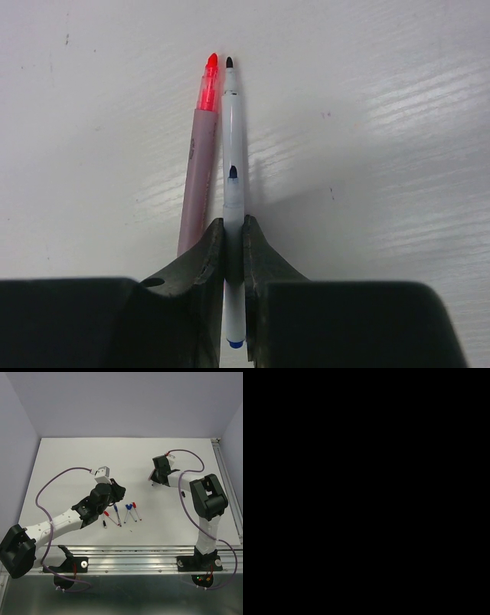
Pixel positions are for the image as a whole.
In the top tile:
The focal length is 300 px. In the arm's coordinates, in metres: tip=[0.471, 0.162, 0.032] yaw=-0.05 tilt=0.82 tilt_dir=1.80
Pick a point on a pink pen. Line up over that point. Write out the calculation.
Pink pen: pixel (200, 153)
Going straight down, the gripper lands at: (235, 225)
Gap right in the image ≈ -0.015 m
Gap up in the image ≈ 0.034 m
Image right, in the arm's axes = (cos(yaw), sin(yaw)) = (cos(-0.05), sin(-0.05)) = (0.999, -0.050)
Image up, in the arm's axes = (-sin(yaw), cos(yaw)) = (0.050, 0.999)
Move = gap right × image right + gap up × image up = -0.015 × (0.999, -0.050) + 0.034 × (0.050, 0.999) = (-0.013, 0.035) m
Goal = tip + move = (0.471, 0.162) + (-0.013, 0.035) = (0.458, 0.197) m
Distance to move = √((-0.013)² + 0.035²) = 0.037 m
Already lined up (within 0.02 m)? 0.037 ≥ 0.02, so no
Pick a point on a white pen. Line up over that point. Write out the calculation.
White pen: pixel (231, 138)
Going straight down, the gripper lands at: (235, 225)
Gap right in the image ≈ 0.000 m
Gap up in the image ≈ 0.041 m
Image right, in the arm's axes = (cos(yaw), sin(yaw)) = (cos(-0.05), sin(-0.05)) = (0.999, -0.050)
Image up, in the arm's axes = (-sin(yaw), cos(yaw)) = (0.050, 0.999)
Move = gap right × image right + gap up × image up = 0.000 × (0.999, -0.050) + 0.041 × (0.050, 0.999) = (0.002, 0.041) m
Goal = tip + move = (0.471, 0.162) + (0.002, 0.041) = (0.473, 0.203) m
Distance to move = √(0.002² + 0.041²) = 0.041 m
Already lined up (within 0.02 m)? 0.041 ≥ 0.02, so no
